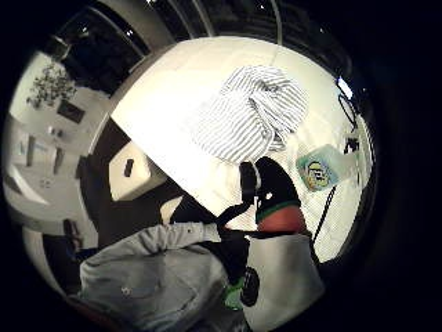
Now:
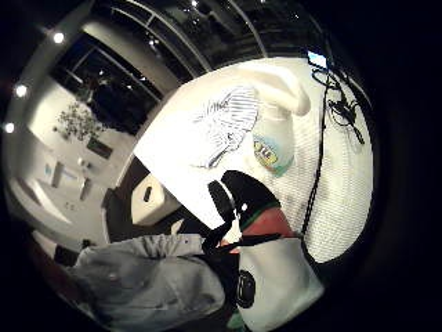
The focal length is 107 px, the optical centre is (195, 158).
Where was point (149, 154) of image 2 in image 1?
[137, 123]
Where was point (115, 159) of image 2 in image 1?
[87, 123]
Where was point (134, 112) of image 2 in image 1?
[114, 67]
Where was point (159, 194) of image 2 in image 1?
[143, 168]
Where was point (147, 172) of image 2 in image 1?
[126, 139]
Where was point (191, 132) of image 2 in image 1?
[209, 104]
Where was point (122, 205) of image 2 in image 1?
[96, 174]
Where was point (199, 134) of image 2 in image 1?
[225, 113]
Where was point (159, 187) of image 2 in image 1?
[143, 160]
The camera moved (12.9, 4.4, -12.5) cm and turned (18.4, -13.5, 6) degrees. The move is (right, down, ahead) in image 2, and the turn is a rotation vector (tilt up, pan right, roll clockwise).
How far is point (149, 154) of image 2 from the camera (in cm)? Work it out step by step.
Same point in image 1: (137, 123)
Lens distortion: too large to triangulate
Estimated depth ≈ 64.1 cm
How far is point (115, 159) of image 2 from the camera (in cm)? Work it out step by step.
Same point in image 1: (87, 123)
Lens distortion: too large to triangulate
Estimated depth ≈ 242.0 cm
